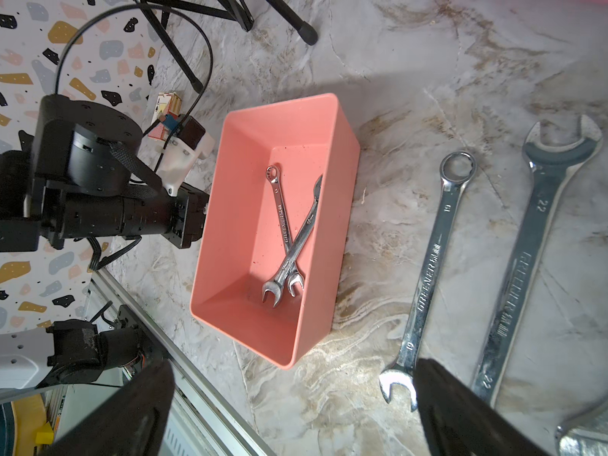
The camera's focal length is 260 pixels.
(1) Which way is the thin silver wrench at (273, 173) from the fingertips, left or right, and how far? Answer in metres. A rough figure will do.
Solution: 0.03 m to the left
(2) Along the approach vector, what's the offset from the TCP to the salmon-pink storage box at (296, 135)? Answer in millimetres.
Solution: 269 mm
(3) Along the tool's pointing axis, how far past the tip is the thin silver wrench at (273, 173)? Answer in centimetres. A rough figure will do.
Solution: 29 cm
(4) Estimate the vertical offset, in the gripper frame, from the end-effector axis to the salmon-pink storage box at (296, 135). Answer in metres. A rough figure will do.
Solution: 0.04 m up
